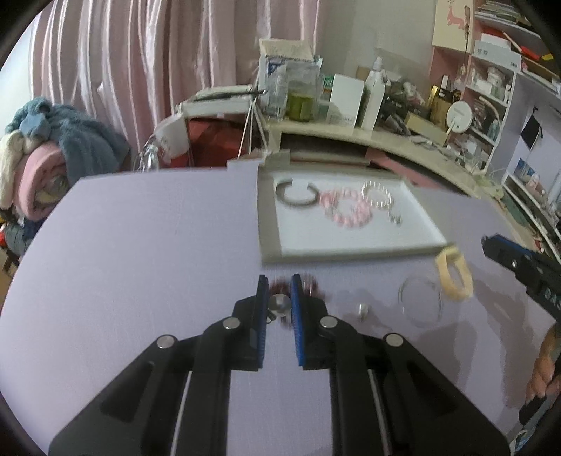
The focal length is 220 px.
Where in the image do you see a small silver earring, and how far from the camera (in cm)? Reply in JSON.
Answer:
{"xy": [279, 304], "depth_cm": 11.8}

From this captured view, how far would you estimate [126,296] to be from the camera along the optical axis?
188mm

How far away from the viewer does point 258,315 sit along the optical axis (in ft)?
0.263

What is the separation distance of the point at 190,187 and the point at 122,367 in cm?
28.4

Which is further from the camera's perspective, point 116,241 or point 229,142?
point 229,142

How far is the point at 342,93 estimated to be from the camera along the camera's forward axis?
0.616 m

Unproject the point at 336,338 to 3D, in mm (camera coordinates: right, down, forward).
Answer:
(19, 37, 65)

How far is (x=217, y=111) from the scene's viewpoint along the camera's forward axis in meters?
0.516

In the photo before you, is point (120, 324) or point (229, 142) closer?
point (120, 324)

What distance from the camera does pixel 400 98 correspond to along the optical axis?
76.7 centimetres

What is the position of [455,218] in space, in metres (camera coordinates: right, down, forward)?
(0.377, -0.023, 0.347)

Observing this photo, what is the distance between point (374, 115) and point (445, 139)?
424mm

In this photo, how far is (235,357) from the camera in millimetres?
62

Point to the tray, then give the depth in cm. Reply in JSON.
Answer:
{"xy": [270, 225], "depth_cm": 28.3}

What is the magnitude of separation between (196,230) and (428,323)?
0.313 meters

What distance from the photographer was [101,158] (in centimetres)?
65.0

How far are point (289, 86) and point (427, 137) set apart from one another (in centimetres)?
66.9

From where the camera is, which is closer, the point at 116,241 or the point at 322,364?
the point at 322,364

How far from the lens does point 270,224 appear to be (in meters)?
0.284
